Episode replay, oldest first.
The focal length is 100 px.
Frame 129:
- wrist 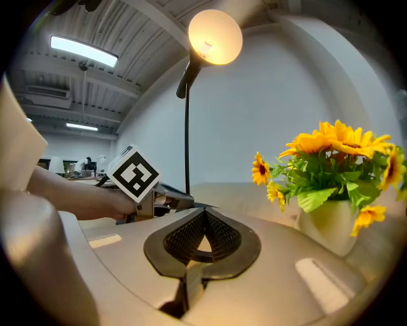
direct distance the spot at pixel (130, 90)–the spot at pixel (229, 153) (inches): 111.6
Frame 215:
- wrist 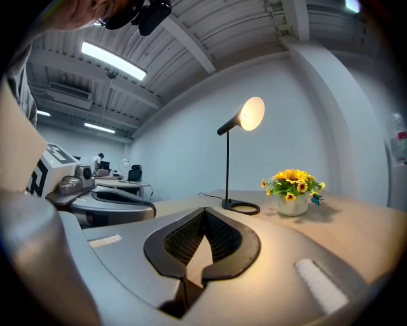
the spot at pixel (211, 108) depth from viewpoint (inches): 56.0
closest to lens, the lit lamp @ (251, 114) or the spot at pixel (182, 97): lit lamp @ (251, 114)
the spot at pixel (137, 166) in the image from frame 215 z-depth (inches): 104.9
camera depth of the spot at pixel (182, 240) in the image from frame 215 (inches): 2.4
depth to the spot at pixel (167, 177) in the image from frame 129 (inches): 50.5
